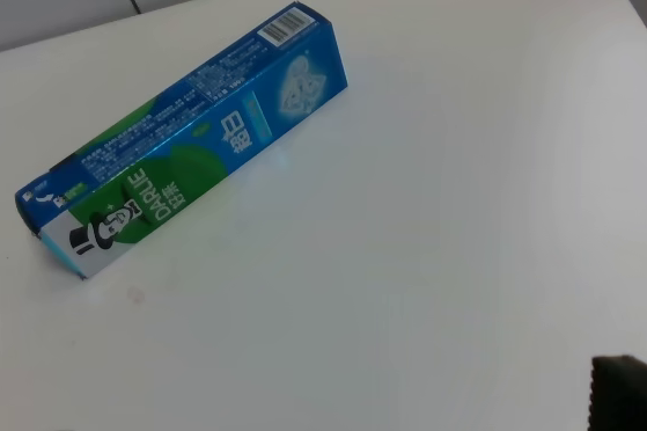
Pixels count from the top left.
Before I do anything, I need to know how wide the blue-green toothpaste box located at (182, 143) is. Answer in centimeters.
About 7.2 centimeters across.

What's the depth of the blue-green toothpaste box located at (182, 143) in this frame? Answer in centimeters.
46.9 centimeters or so.

